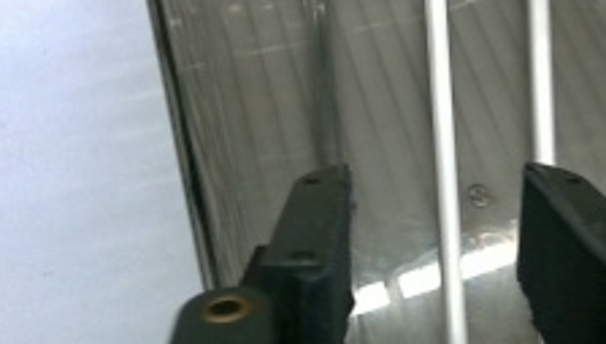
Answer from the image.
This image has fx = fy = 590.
1. Give the depth of pixel (442, 96) relative to the camera.
8.0 inches
2. Give the depth of pixel (307, 9) relative to the camera.
8.8 inches
3. Give the depth of pixel (50, 17) relative to the camera.
9.3 inches
4. Give the depth of pixel (588, 39) relative to the camera.
8.2 inches
